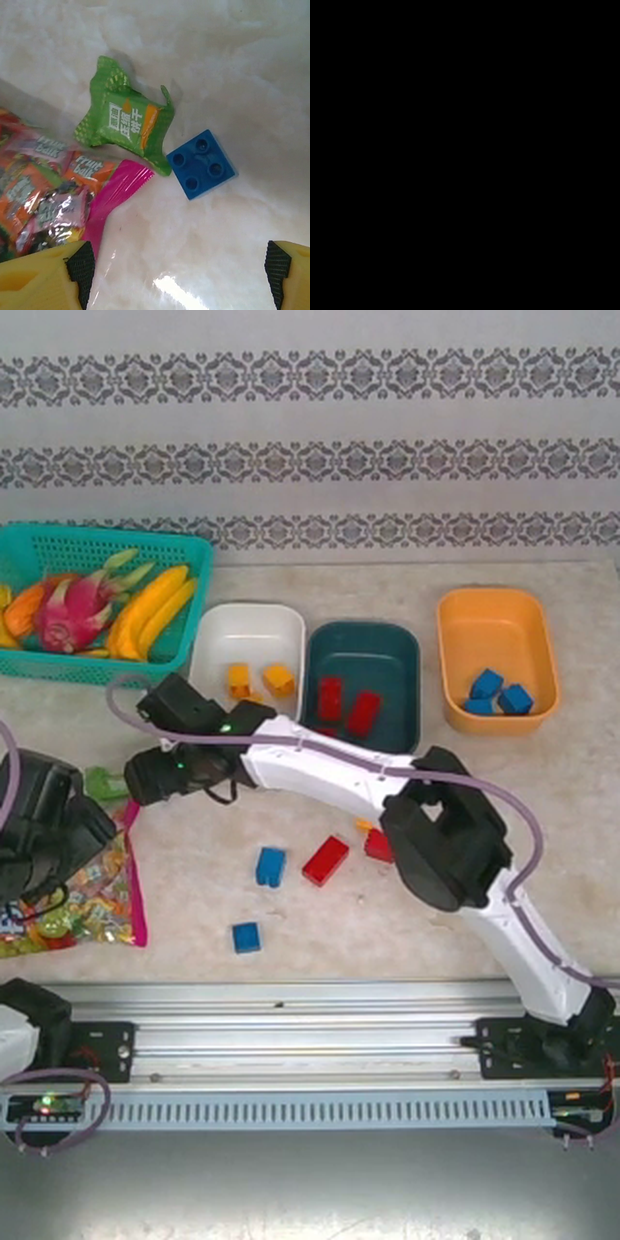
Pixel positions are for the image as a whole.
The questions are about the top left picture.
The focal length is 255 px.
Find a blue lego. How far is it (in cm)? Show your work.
Pixel: (201, 165)
Endpoints: (176, 177), (222, 151)
Span in the image = sqrt((222 - 176)^2 + (177 - 151)^2) = 53 px
Actual span: about 3.1 cm
Distance from the camera = focal length * actual span / span in the image = 255 * 3.1 / 53 = 14.9 cm
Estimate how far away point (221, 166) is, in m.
0.141
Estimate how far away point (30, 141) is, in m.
0.181
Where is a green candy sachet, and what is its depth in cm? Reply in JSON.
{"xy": [128, 123], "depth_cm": 16.7}
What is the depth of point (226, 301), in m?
0.157
